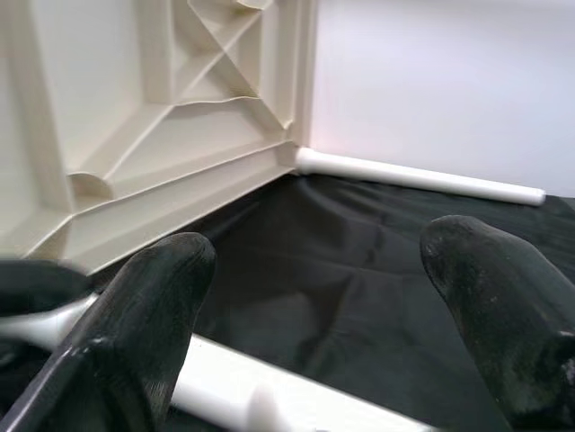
distance camera to the spot at (144, 262)	8 centimetres
the spot at (160, 318) or the spot at (460, 220) nearer camera	The spot at (160, 318)
lens-to-spot at (481, 275) distance	7 centimetres
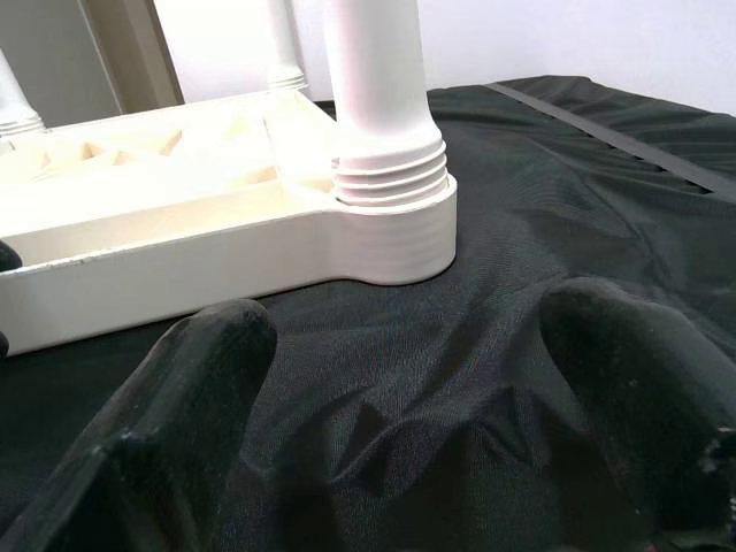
distance camera to the spot at (528, 112)	43 centimetres
the spot at (340, 236) or the spot at (363, 462) nearer camera	The spot at (363, 462)
lens-to-spot at (666, 199) distance	23 centimetres
